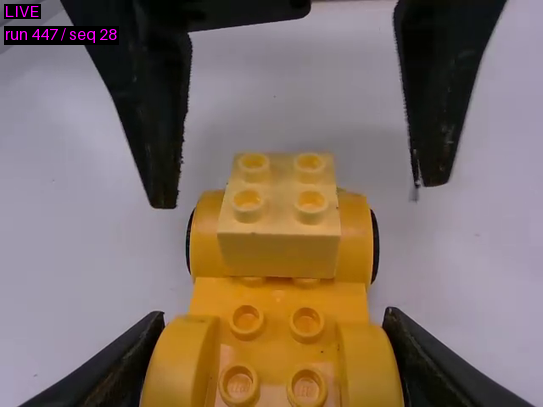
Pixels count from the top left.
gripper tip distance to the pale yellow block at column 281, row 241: 2.8 cm.
